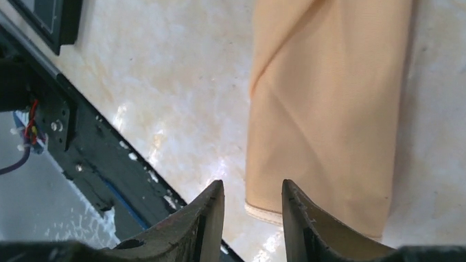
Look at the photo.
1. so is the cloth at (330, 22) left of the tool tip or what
No.
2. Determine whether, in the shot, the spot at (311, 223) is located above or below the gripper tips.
Below.
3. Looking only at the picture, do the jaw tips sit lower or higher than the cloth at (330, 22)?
Lower.
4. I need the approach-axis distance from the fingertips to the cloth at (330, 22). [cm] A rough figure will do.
Around 6 cm.
